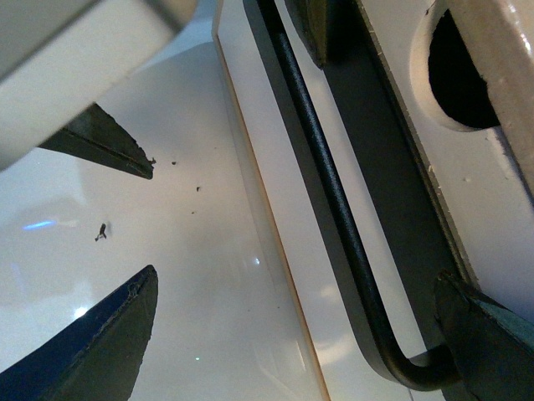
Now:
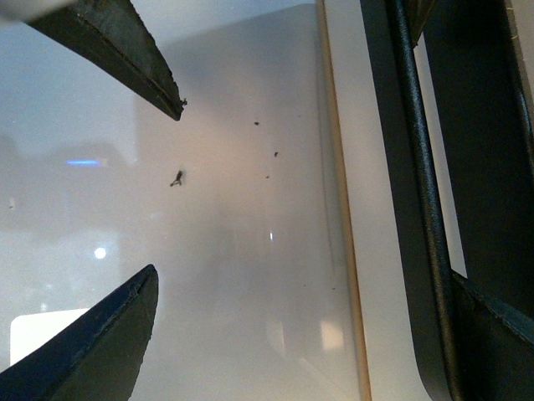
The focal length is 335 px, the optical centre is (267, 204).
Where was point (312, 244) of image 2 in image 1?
[249, 269]
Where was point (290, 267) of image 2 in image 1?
[230, 295]
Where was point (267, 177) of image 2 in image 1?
[193, 212]
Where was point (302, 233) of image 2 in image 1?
[237, 259]
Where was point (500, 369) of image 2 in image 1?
on the gripper
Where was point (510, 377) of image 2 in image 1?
on the gripper
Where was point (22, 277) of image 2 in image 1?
out of view
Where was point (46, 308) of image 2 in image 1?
out of view
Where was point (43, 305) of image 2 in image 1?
out of view
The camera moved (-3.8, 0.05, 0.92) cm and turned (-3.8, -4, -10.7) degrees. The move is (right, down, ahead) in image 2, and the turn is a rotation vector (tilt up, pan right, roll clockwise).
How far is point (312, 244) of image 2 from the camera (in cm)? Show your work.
Match in image 1: (249, 269)
Lens distortion: small
Corrected for the turn = (249, 269) rotated by (3.8, 4, 10.7) degrees = (263, 244)
Parallax in x = 263 - 312 = -49 px
Pixels from centre = 263 - 267 = -4 px
Depth = (focal length × move right - pixels from centre × move ahead) / parallax = (335 × (-3.8) - (-4) × 0.92) / (-49) = (-1273 - (-3.68)) / (-49) = -1269.32 / (-49) = 25.9 cm
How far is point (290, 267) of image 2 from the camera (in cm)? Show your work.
Match in image 1: (230, 295)
Lens distortion: small
Corrected for the turn = (230, 295) rotated by (3.8, 4, 10.7) degrees = (240, 265)
Parallax in x = 240 - 290 = -50 px
Pixels from centre = 240 - 267 = -27 px
Depth = (focal length × move right - pixels from centre × move ahead) / parallax = (335 × (-3.8) - (-27) × 0.92) / (-50) = (-1273 - (-24.84)) / (-50) = -1248.16 / (-50) = 25.0 cm
